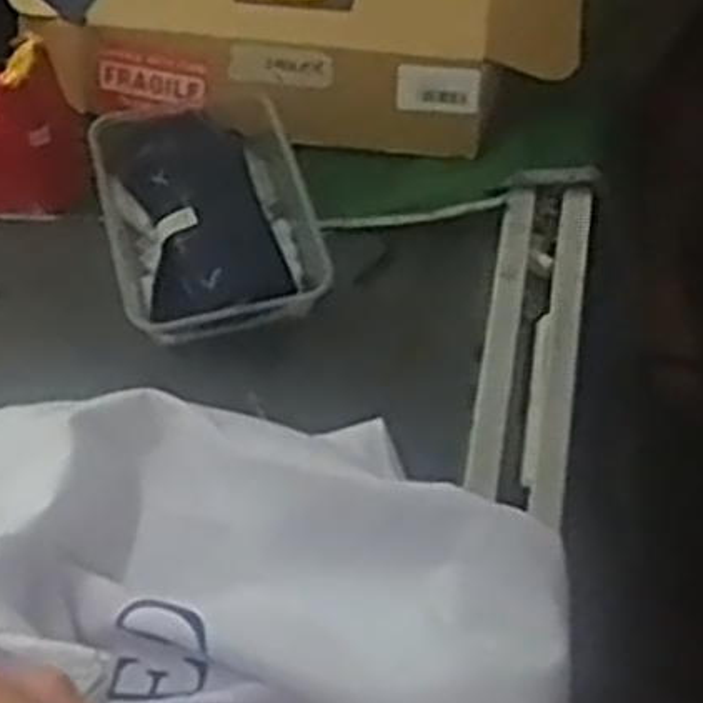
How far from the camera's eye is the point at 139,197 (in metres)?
0.791

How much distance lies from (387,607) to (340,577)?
0.086ft

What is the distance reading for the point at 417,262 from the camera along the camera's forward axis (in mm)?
795

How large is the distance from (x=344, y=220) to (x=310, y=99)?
0.280ft

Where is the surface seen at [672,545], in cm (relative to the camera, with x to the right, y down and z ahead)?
(38.3, 23.0, 165.4)

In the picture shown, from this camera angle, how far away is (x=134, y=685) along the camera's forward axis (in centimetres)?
63.2

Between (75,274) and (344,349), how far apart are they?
164 millimetres

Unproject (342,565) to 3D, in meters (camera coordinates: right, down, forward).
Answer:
(-0.006, 0.103, 0.646)

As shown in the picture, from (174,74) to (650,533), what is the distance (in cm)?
103.7

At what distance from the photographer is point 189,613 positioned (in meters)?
0.619

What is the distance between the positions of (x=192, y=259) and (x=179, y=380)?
0.244ft

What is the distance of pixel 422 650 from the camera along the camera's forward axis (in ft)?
2.058

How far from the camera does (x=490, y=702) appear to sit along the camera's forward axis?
61.5 cm

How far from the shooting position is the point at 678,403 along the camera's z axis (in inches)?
65.38

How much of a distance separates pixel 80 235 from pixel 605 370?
102.3 centimetres

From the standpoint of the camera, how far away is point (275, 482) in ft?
2.175

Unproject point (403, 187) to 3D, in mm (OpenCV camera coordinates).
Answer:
(33, -105, 830)

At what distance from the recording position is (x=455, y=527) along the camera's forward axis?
2.151 feet
